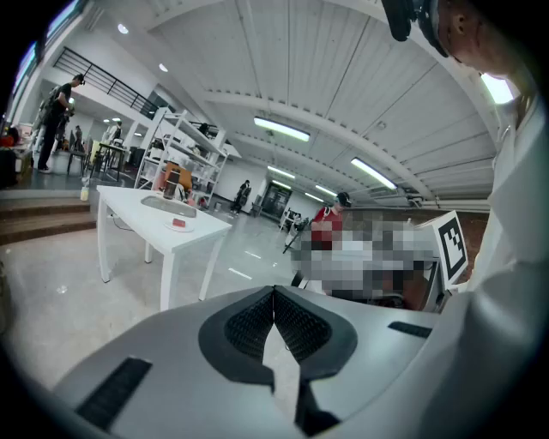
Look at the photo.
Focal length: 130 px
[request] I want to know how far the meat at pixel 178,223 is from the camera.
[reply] It's roughly 53.7 centimetres from the lens.
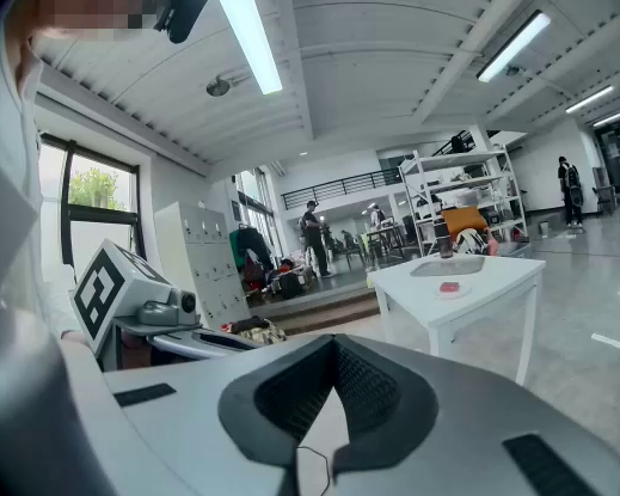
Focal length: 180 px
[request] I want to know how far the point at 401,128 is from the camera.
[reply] It's roughly 254.3 centimetres from the lens.
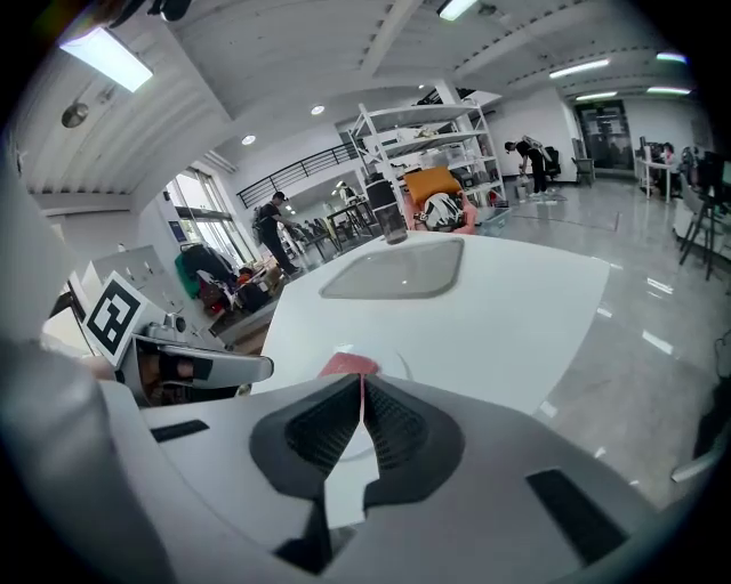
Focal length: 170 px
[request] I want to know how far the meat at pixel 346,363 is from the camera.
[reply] It's roughly 19.8 centimetres from the lens.
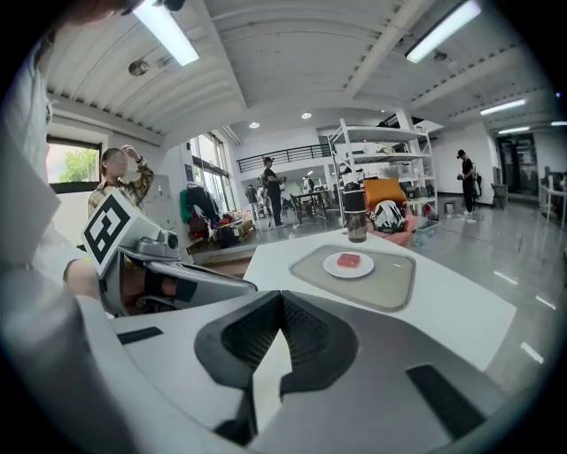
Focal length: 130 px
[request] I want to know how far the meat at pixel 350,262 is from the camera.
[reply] It's roughly 36.6 centimetres from the lens.
